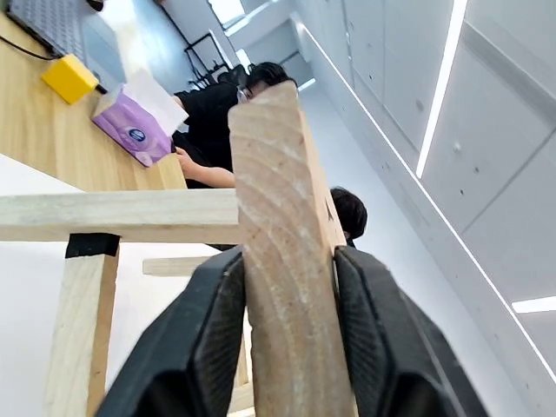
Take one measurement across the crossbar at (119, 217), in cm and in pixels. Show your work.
Physical size ≈ 2.3 cm
Opposite edges: (119, 192), (119, 234)
Size in pixels = 234 − 192 = 42 px
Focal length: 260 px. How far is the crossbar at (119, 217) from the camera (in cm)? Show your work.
Distance = focal length × physical size / size in pixels = 260 × 2.3 / 42 = 14.2 cm
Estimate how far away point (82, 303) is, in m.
0.130
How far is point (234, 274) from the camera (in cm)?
7.8
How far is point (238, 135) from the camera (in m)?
0.108
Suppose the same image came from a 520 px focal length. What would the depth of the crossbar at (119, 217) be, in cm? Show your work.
Distance = focal length × physical size / size in pixels = 520 × 2.3 / 42 = 28.5 cm
